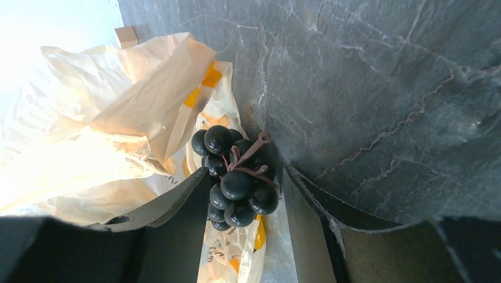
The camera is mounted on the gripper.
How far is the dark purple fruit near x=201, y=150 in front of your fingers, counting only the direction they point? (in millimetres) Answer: 27
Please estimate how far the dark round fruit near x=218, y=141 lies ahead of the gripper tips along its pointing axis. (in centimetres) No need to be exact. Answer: 3
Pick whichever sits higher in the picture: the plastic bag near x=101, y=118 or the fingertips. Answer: the plastic bag near x=101, y=118
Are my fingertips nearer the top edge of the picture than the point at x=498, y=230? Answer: yes
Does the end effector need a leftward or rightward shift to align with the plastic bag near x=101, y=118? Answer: left
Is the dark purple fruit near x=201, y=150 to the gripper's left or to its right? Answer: left
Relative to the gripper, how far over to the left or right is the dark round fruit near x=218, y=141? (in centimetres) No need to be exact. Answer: left: 2
